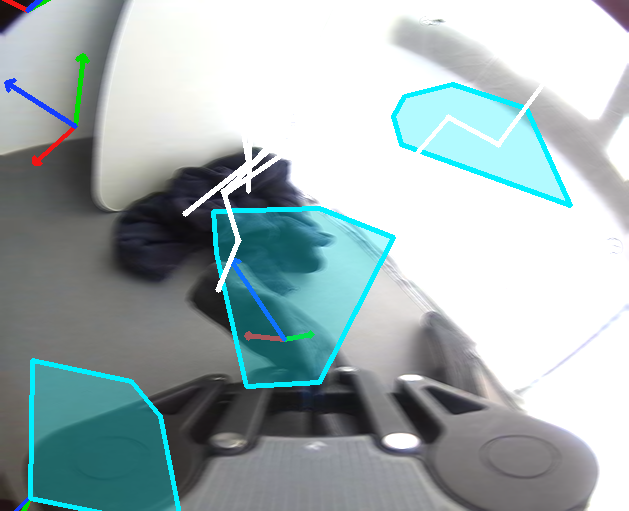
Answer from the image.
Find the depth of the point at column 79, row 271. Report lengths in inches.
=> around 10.6 inches
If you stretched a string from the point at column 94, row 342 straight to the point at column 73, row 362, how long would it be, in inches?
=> around 1.3 inches
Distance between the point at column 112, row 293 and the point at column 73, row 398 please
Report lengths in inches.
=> around 5.1 inches
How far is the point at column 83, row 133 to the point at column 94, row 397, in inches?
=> around 16.4 inches
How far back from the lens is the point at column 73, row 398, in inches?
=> around 7.6 inches
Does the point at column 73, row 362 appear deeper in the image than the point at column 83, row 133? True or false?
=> false
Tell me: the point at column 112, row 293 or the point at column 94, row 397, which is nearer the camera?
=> the point at column 94, row 397
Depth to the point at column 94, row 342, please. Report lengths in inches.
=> around 9.3 inches
